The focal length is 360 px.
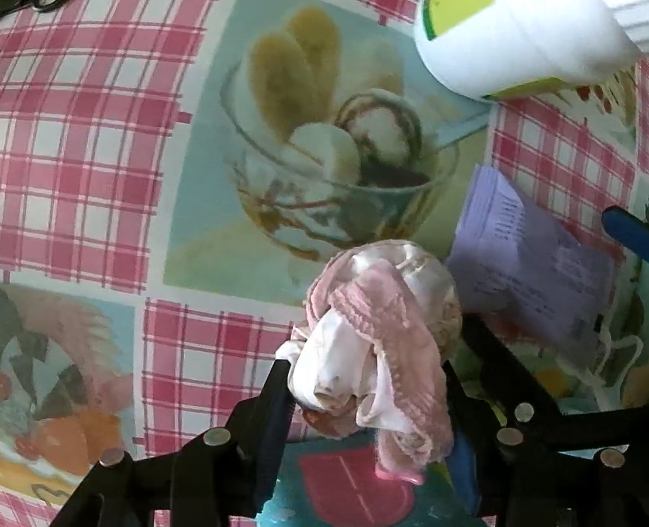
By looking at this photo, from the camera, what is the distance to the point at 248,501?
62 mm

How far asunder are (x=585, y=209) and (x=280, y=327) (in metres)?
0.163

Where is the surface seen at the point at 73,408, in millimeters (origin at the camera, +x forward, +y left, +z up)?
(109, 102, -56)

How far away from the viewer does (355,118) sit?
0.396 feet

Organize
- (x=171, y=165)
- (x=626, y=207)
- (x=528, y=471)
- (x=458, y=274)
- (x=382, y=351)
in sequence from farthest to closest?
1. (x=626, y=207)
2. (x=458, y=274)
3. (x=171, y=165)
4. (x=382, y=351)
5. (x=528, y=471)

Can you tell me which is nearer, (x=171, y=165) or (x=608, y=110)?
(x=171, y=165)

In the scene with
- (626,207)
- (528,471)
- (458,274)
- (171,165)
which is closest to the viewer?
(528,471)

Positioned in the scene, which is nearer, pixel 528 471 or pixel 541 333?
pixel 528 471

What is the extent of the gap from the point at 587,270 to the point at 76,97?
0.224 meters

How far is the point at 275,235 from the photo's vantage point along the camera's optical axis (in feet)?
0.397

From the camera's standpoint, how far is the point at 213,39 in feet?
0.333

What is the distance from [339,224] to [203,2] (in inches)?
3.83

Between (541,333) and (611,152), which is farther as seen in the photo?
(611,152)

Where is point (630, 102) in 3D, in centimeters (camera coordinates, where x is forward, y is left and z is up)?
(15.0, -19.2, 10.8)

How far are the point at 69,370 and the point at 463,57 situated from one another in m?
0.179

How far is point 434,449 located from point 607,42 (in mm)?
111

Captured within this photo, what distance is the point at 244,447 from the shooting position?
0.073m

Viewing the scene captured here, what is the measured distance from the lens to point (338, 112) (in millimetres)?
118

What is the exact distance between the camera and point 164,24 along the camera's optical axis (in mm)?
96

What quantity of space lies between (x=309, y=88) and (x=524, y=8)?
75 mm

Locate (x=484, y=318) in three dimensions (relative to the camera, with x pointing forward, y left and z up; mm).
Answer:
(145, -70, -24)

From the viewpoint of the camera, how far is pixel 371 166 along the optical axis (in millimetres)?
125

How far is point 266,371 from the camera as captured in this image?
0.127 metres
